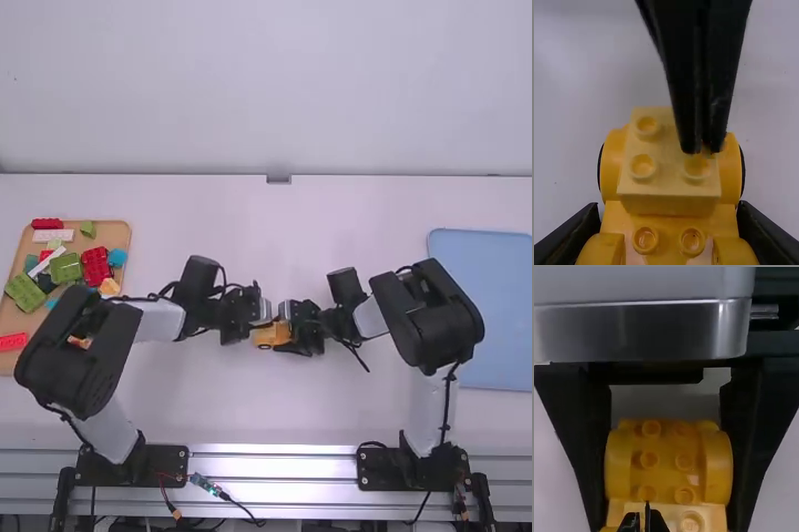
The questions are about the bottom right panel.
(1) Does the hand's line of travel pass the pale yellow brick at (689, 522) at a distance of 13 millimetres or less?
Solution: no
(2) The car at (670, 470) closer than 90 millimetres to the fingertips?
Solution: yes
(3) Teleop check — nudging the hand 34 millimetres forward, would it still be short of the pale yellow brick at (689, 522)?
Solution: no
